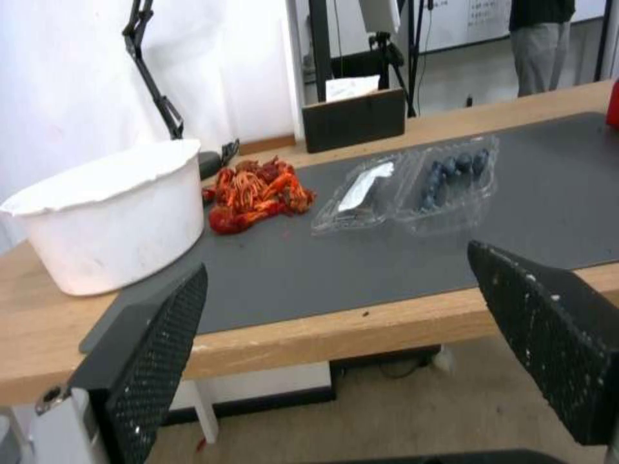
- Seen from the camera, which is farther off, point (284,435) or point (481,64)?
- Point (481,64)
- Seen from the camera, which is farther off, point (463,313) or point (489,55)?
- Point (489,55)
- Seen from the camera, which is farther off, point (293,272) or point (72,98)?
- Point (72,98)
- Distance, point (481,64) to point (382,309)?
- Around 320.2 cm
- Is distance camera to point (382,309) smaller than 18 cm? Write 1 for yes and 0 for no.
- 0
- Find the distance between point (72,98) and point (463,313).
- Around 99.2 cm
- From point (284,435), how far is point (293,272)?
- Around 90.5 cm
